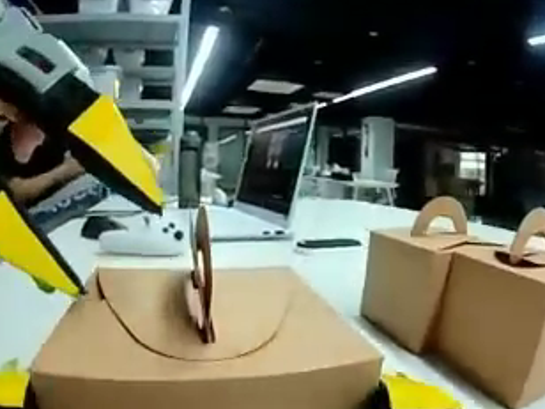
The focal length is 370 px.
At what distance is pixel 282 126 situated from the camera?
831 mm

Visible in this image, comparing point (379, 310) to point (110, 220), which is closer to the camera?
point (379, 310)

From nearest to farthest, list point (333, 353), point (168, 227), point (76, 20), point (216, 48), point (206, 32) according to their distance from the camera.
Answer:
point (333, 353)
point (168, 227)
point (76, 20)
point (206, 32)
point (216, 48)

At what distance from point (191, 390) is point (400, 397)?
56 millimetres

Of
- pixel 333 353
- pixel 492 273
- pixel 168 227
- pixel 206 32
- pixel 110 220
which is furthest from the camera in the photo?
pixel 206 32

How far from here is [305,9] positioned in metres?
3.707

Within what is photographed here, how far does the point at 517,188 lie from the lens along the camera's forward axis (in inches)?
175.69

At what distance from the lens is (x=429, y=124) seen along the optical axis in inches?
220.09

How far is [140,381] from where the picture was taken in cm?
7.8

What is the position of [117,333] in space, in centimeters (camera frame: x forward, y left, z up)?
(9.6, 4.3, -3.8)

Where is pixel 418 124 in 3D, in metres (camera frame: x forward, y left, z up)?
(5.685, -2.410, 1.266)

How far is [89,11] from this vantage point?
203.5cm

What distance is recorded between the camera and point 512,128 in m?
4.637

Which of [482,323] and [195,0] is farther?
[195,0]

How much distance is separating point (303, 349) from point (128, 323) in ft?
0.171

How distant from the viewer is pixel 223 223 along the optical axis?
2.567 ft

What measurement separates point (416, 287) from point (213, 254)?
0.352 metres

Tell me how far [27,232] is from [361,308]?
0.994 feet

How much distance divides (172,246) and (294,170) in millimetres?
309

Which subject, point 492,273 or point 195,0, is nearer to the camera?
point 492,273

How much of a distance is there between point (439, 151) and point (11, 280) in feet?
19.661

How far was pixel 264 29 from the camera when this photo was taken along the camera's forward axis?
168.09 inches

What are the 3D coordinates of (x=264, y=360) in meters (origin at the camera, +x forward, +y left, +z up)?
(0.093, 0.001, -0.041)
